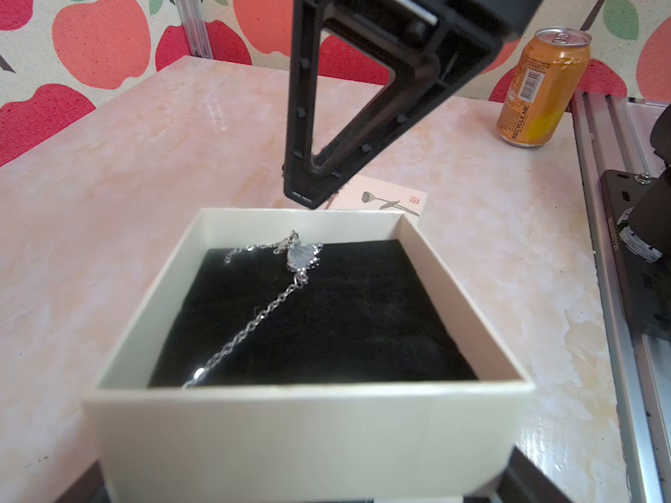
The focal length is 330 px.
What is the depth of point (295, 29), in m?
0.099
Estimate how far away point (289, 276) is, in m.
0.118
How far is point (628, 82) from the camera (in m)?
0.488
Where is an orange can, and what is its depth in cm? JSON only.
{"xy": [543, 86], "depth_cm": 37.0}
